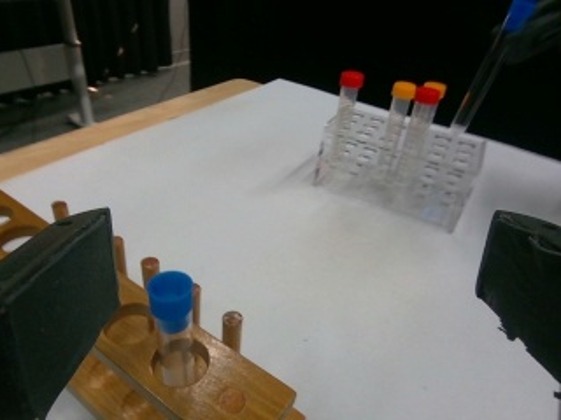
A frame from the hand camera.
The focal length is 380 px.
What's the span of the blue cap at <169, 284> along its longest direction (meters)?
0.022m or so.

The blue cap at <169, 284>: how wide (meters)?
Close to 0.015m.

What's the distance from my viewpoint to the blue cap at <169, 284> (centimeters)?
The camera is 14.1cm from the blue cap at <169, 284>.

